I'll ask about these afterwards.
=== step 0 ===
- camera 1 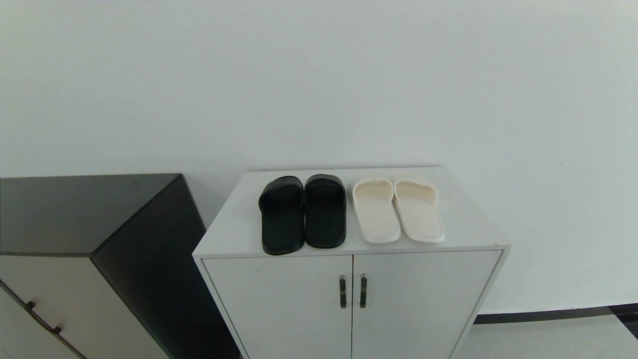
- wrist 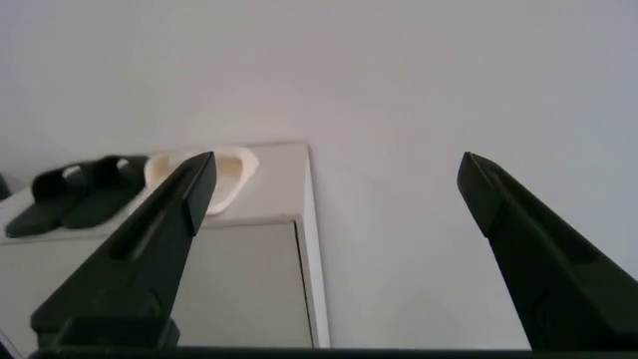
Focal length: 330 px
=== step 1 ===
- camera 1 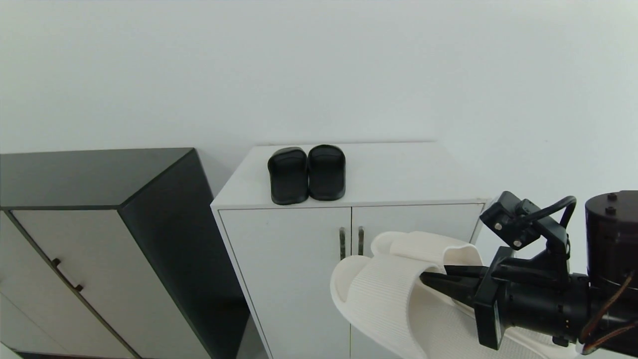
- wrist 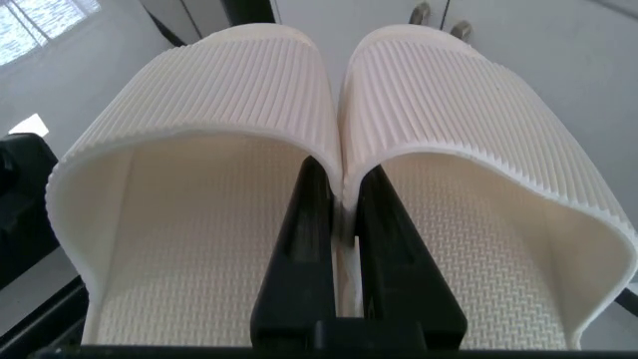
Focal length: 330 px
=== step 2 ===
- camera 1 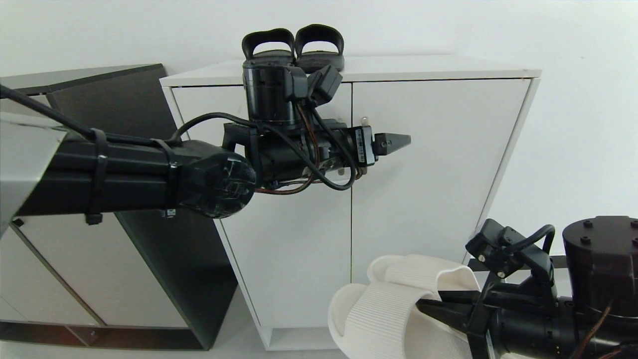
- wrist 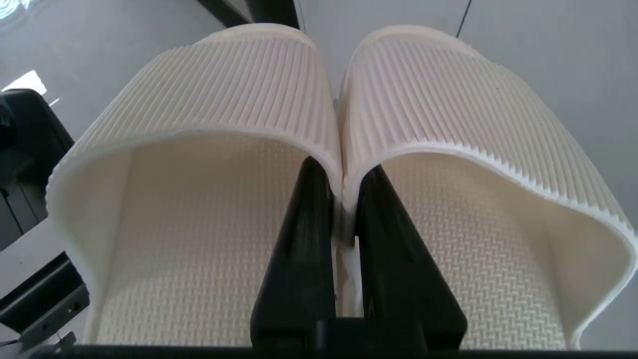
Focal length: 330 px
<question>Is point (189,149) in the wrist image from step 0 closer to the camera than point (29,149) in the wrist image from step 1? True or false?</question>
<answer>false</answer>
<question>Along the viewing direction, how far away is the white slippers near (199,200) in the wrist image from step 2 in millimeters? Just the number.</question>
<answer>150</answer>
